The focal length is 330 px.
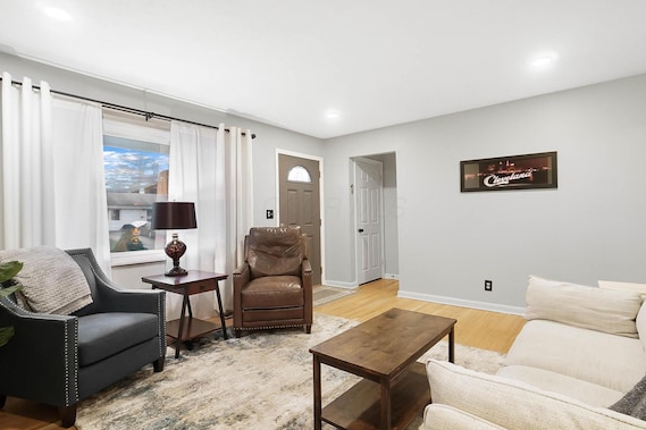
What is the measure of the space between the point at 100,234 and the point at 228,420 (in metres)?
2.07

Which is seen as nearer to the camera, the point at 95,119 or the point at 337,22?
the point at 337,22

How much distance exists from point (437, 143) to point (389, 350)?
10.6 feet

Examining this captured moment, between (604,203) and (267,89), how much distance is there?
11.7 ft

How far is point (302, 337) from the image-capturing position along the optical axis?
3168 mm

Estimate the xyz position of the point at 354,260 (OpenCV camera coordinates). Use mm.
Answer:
(519, 718, 5276)

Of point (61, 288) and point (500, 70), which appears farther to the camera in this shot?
point (500, 70)

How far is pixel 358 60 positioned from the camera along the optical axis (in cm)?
271

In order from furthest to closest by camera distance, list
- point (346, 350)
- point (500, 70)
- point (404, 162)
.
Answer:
point (404, 162), point (500, 70), point (346, 350)

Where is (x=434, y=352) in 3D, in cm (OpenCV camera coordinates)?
(91, 112, 269)

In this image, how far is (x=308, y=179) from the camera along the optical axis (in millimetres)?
5279

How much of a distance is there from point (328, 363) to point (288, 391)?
0.69m

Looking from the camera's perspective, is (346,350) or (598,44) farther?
(598,44)

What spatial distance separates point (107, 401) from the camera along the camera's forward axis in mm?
2189

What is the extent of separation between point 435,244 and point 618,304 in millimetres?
2504

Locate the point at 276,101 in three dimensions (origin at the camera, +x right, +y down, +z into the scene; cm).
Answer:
(-51, -127, 368)

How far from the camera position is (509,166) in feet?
12.3

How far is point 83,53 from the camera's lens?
8.54 feet

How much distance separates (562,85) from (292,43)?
277 cm

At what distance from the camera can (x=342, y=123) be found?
454 cm

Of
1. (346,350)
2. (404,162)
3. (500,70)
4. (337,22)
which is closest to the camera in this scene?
(346,350)

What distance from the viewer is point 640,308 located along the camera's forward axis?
70.6 inches

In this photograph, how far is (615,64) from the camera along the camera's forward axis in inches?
108
